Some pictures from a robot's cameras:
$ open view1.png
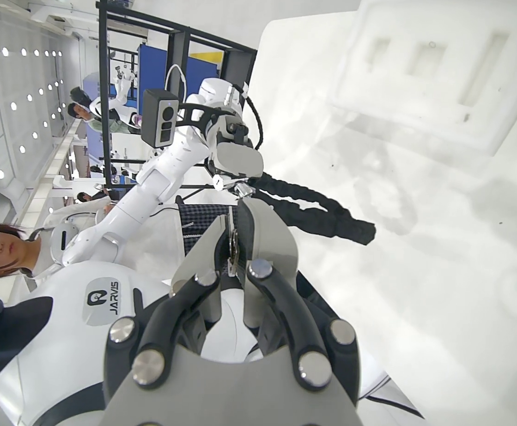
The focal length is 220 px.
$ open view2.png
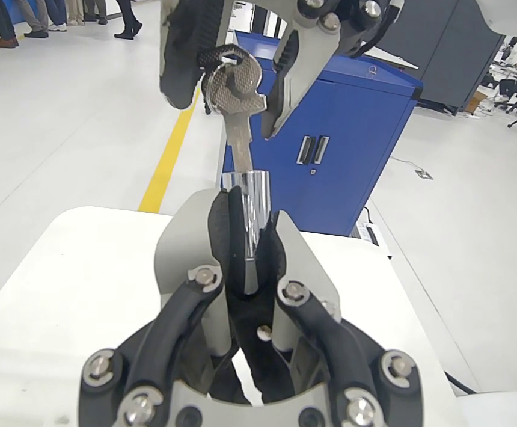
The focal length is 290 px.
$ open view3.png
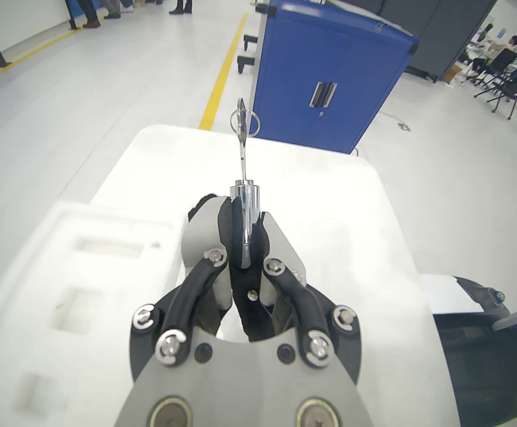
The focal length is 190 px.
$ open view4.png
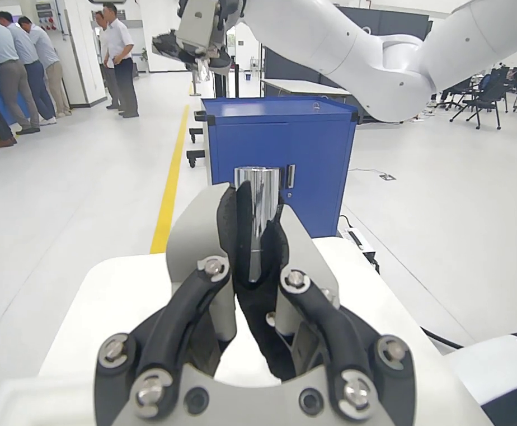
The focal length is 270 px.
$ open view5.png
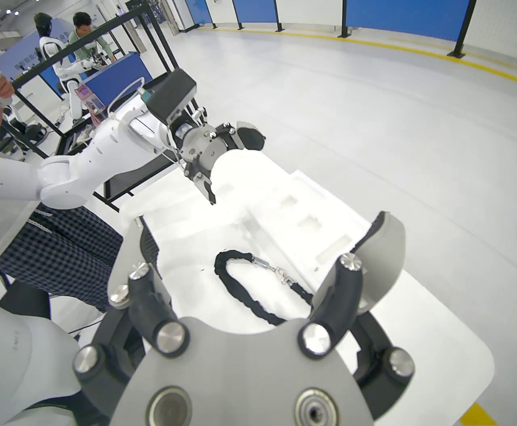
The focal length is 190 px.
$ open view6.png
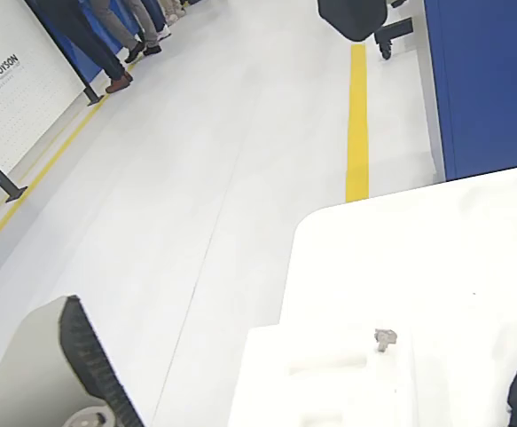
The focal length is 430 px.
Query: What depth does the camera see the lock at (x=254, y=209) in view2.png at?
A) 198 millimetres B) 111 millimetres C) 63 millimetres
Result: B)
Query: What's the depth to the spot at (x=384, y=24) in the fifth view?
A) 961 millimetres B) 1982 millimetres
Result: B)
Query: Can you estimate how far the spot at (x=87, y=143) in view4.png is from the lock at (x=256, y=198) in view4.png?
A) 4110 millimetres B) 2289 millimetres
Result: A)
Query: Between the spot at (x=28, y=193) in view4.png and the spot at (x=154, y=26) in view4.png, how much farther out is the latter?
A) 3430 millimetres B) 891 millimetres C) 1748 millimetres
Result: A)
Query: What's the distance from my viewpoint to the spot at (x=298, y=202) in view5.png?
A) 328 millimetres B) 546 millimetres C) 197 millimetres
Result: B)
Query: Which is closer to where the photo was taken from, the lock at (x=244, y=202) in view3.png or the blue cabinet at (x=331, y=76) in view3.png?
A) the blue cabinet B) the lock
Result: B)
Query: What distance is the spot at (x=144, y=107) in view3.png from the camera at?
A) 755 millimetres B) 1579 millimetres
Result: B)
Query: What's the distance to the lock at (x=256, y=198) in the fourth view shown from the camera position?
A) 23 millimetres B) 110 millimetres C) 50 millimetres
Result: B)
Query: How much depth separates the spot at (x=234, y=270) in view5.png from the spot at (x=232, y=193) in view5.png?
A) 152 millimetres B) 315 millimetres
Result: A)
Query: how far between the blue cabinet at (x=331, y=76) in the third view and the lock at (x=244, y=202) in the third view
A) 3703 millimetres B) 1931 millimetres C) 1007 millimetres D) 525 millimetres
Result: C)
